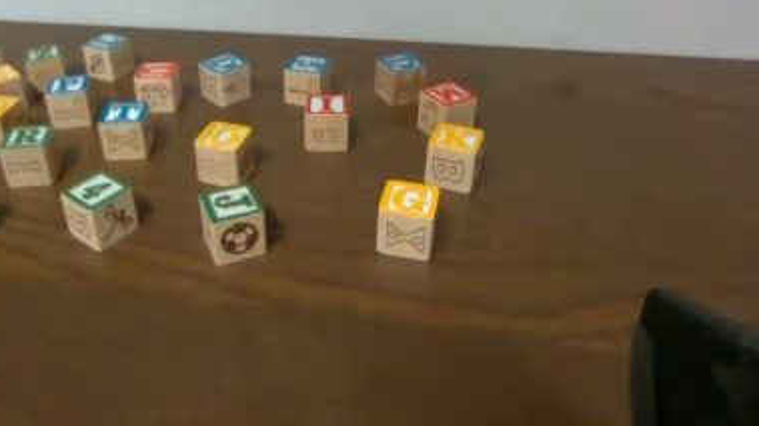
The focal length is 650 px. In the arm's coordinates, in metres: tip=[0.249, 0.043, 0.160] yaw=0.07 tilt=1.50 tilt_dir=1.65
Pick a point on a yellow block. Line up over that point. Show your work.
Yellow block: at (407, 199)
Spot straight below the gripper: below the picture
Offset right in the picture ≈ 0.060 m
Offset up in the picture ≈ 0.227 m
Picture right, in the arm's axes = (cos(yaw), sin(yaw)) = (cos(0.07), sin(0.07)) = (0.998, 0.070)
Picture up, in the arm's axes = (-sin(yaw), cos(yaw)) = (-0.070, 0.998)
Move = offset right · picture right + offset up · picture up = 0.060 · (0.998, 0.070) + 0.227 · (-0.070, 0.998) = (0.044, 0.231) m
Goal = tip + move = (0.249, 0.043) + (0.044, 0.231) = (0.293, 0.274) m
Length of the move = √(0.044² + 0.231²) = 0.235 m
Lined up before moving (within 0.02 m)? 0.235 ≥ 0.02, so no
